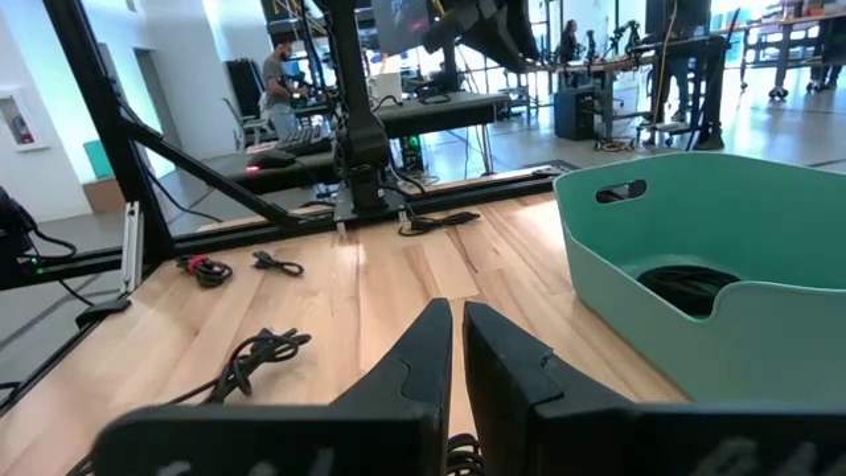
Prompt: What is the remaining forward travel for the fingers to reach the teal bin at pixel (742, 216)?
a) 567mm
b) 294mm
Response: b)

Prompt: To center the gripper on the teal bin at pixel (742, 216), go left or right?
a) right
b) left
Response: a)

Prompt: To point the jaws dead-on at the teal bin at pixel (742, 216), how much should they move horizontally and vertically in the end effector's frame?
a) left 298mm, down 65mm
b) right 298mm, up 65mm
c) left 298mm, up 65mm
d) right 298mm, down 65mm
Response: d)

